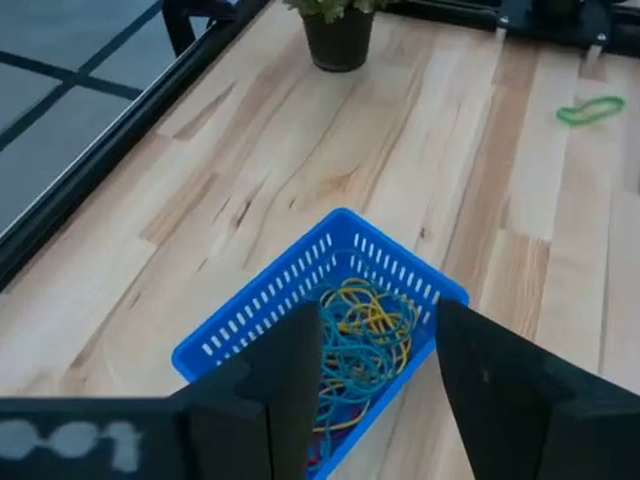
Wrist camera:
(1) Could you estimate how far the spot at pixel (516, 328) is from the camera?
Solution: 309 mm
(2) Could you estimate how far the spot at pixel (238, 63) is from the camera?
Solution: 519 mm
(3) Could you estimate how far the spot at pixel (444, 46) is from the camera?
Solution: 513 mm
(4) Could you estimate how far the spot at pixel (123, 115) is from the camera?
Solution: 447 mm
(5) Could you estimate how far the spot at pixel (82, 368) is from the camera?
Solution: 318 mm
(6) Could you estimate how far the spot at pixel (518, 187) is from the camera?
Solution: 384 mm
